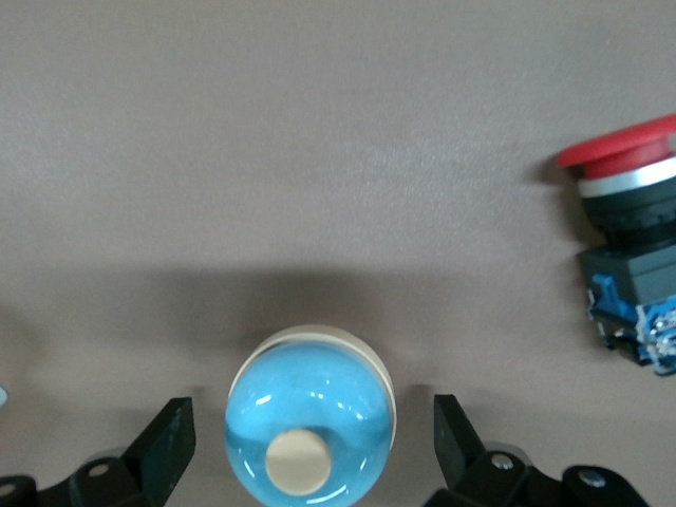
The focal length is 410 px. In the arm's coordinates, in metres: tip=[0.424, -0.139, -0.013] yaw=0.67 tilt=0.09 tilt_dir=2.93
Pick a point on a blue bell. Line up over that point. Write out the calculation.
Blue bell: at (313, 417)
Where the gripper would land: (313, 403)
Error right in the picture ≈ 0.003 m
Error up in the picture ≈ 0.010 m, after correcting for the viewing angle (in raw pixels, the point is below the landing spot)
Picture right, in the arm's axes = (cos(yaw), sin(yaw)) = (cos(0.67), sin(0.67)) = (0.784, 0.621)
Picture up, in the arm's axes = (-sin(yaw), cos(yaw)) = (-0.621, 0.784)
Move = error right × picture right + error up × picture up = 0.003 × (0.784, 0.621) + 0.010 × (-0.621, 0.784) = (-0.004, 0.010) m
New position = tip + move = (0.424, -0.139) + (-0.004, 0.010) = (0.420, -0.129) m
Length of the move = √((-0.004)² + 0.010²) = 0.011 m
Lined up to begin with (within 0.02 m)? 0.011 < 0.02, so yes
